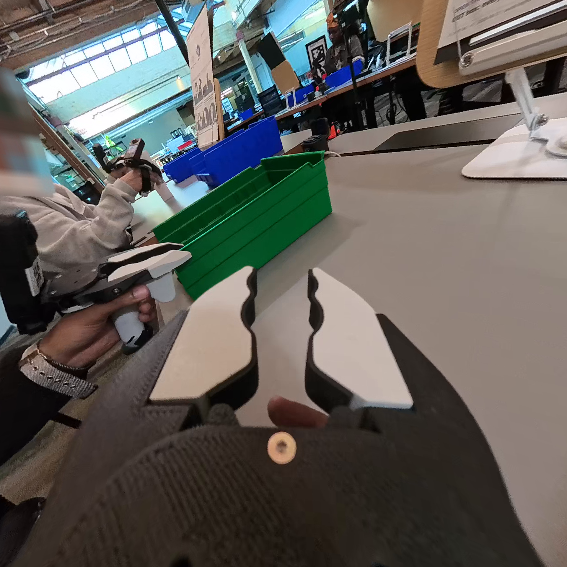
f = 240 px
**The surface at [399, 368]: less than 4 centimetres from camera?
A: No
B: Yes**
A

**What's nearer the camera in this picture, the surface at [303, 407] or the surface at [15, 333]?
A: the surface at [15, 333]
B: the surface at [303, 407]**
B

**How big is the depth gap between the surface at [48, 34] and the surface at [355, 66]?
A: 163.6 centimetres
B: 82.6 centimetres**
A

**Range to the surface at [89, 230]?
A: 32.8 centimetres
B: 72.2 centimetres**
B

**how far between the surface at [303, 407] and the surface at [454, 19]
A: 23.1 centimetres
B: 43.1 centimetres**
B

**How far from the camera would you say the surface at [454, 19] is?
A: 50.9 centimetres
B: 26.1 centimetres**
B

